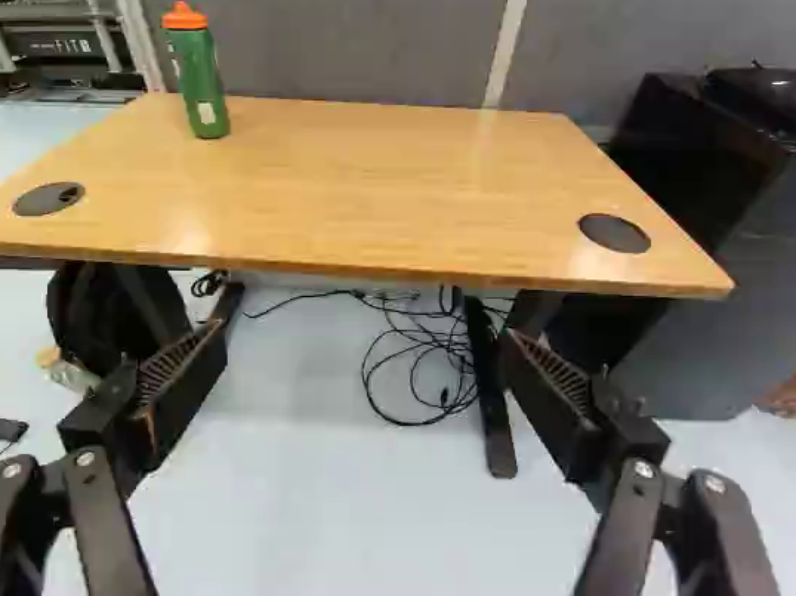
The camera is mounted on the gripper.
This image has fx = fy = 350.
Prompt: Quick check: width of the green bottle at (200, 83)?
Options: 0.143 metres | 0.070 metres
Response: 0.070 metres

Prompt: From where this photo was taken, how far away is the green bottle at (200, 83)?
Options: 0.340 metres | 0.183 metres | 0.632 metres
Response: 0.632 metres

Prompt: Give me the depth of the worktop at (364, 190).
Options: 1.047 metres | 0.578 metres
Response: 0.578 metres

